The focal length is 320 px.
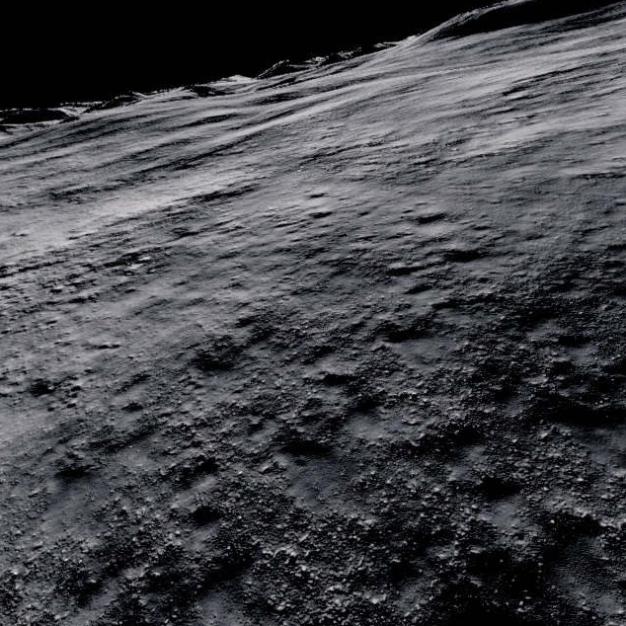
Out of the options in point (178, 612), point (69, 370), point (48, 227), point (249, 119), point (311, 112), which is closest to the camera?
point (178, 612)

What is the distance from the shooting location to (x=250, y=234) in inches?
663

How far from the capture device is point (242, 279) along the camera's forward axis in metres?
13.3

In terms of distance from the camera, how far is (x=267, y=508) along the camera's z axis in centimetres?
647

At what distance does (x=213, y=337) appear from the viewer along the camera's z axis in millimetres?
10730

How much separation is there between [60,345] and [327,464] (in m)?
11.8

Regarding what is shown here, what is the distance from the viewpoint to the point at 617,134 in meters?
14.4

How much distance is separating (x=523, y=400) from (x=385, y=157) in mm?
18466

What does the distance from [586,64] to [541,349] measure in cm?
3773

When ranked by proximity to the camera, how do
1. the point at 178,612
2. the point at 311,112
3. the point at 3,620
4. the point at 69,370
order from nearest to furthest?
1. the point at 178,612
2. the point at 3,620
3. the point at 69,370
4. the point at 311,112

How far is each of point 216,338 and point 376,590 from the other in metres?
7.87

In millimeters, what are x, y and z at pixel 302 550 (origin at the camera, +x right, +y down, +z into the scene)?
(-192, 4401, 5856)

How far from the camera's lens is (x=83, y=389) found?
10.1m

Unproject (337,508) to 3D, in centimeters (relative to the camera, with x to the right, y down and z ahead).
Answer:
(48, 385, 621)

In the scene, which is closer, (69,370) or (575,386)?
(575,386)

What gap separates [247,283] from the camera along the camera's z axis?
42.4ft

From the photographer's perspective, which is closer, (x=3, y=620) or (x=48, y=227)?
(x=3, y=620)

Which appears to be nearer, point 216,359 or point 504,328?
point 504,328

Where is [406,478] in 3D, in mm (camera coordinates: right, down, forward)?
(1868, 3311, 6318)

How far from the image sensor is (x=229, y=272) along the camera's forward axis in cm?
1407

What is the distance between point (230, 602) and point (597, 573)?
594 cm

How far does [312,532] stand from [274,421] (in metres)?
2.56

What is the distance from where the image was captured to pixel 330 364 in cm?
878
